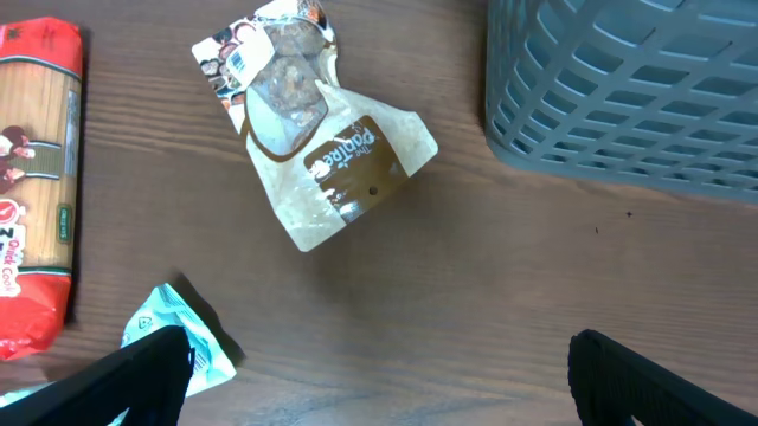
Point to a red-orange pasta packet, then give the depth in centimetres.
<34, 178>, 29.6 cm
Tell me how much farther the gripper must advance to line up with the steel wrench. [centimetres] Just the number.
No steel wrench in this image.
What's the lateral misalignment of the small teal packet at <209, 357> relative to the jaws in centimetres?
12.2 left
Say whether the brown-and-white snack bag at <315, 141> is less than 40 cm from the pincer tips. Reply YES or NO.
YES.
